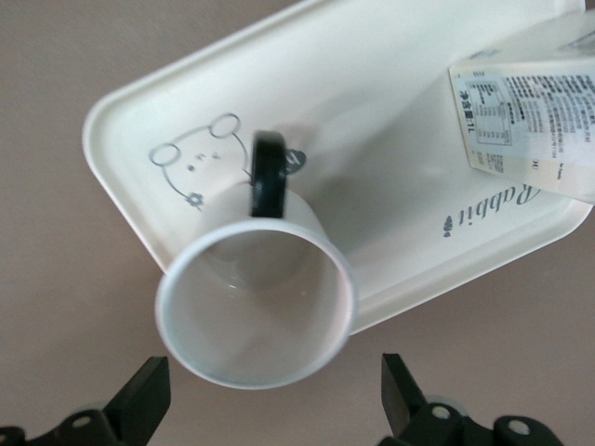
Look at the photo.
1. If this photo were rotated 180 degrees, which would then sit nearer the bottom edge, the cup or the black handle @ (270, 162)?
the black handle
2. Stretching a string straight from the camera to each, which of the black handle or the cup needs less string?
the black handle
